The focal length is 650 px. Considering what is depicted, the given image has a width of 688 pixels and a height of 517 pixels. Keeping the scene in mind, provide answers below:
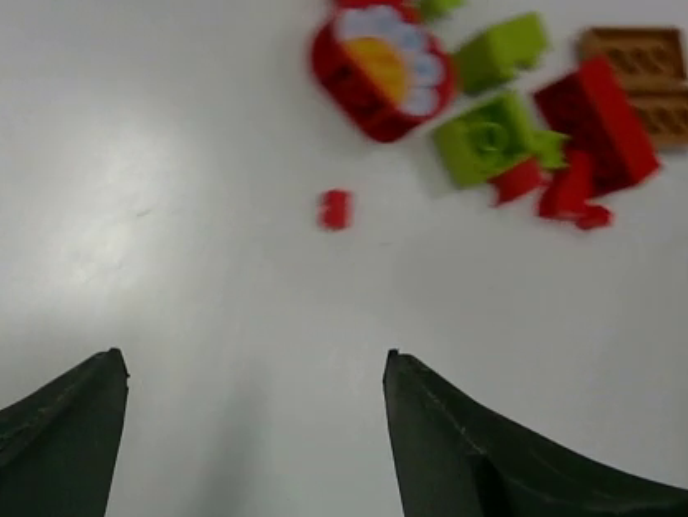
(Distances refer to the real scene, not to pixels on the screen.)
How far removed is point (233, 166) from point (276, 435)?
4.50 inches

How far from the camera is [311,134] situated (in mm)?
289

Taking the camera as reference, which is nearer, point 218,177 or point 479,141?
point 218,177

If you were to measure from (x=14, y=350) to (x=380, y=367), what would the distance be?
0.151 metres

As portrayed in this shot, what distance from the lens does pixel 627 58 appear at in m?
0.357

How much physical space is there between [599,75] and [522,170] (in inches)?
2.35

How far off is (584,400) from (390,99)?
0.585ft

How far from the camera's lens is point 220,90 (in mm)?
275

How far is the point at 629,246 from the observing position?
13.95 inches

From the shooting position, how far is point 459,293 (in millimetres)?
309

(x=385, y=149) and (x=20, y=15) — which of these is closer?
(x=20, y=15)

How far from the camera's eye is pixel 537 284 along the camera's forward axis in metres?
0.327

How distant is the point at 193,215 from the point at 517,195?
0.500 ft

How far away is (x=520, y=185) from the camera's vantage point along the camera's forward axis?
0.313 metres

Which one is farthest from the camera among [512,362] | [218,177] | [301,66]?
[512,362]

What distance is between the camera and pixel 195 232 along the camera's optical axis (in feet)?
0.861

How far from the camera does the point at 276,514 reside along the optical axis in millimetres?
260

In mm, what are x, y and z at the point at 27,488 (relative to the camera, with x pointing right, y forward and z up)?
(-46, 88, -33)

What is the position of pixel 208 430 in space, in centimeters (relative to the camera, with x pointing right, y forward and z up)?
(-5.5, 25.4, -6.9)

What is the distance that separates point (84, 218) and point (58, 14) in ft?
0.274

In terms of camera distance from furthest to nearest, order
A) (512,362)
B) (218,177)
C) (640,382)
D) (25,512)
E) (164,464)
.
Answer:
1. (640,382)
2. (512,362)
3. (218,177)
4. (164,464)
5. (25,512)

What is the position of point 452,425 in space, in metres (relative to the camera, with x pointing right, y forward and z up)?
(0.016, 0.099, -0.025)

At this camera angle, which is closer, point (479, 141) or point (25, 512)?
point (25, 512)
